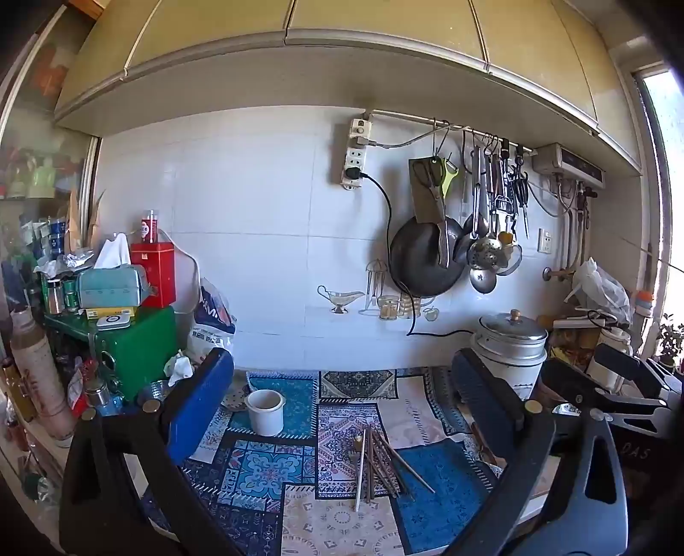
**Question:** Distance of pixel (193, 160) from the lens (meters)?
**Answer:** 0.644 meters.

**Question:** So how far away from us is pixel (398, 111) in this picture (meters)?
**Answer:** 0.623 meters.

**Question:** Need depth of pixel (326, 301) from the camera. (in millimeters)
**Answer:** 743 millimeters.

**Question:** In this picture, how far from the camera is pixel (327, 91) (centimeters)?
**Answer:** 54.6 centimeters.

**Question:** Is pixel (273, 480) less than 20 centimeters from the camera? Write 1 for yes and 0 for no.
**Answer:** 0

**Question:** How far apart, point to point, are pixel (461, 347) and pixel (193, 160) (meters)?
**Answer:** 1.047 meters.

